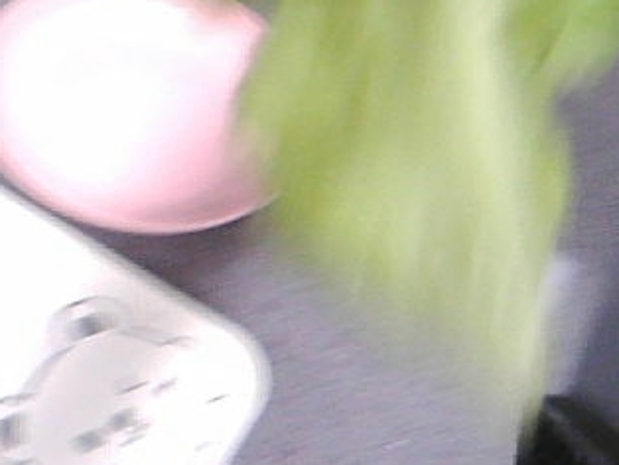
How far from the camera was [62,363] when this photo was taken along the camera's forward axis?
0.475m

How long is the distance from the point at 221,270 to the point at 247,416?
0.087 metres

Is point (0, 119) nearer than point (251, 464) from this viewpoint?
No

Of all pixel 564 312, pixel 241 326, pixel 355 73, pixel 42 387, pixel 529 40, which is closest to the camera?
pixel 355 73

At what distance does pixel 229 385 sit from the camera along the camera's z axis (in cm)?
48.9

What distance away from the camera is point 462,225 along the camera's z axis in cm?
16.5

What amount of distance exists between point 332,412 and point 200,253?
113 millimetres

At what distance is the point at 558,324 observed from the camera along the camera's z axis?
1.838ft

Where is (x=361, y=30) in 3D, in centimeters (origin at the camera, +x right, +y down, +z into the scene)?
(0.8, -3.1, 15.3)

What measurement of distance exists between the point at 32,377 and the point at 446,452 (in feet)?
0.690

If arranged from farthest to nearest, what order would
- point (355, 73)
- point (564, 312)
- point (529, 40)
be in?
point (564, 312)
point (529, 40)
point (355, 73)

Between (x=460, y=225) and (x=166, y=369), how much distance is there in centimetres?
34.2

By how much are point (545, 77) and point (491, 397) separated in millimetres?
360

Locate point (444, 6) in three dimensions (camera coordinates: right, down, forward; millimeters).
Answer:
(21, -36, 156)

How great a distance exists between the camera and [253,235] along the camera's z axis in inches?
21.49

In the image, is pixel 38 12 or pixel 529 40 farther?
pixel 38 12

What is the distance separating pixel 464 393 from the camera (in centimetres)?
52.5

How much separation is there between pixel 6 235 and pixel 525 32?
1.245ft

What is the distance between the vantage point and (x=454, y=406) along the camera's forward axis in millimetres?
520

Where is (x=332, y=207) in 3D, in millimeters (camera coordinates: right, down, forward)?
(4, -4, 178)

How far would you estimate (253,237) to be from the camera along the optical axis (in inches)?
21.47

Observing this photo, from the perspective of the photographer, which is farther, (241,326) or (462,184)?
(241,326)

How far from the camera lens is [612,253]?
23.77 inches
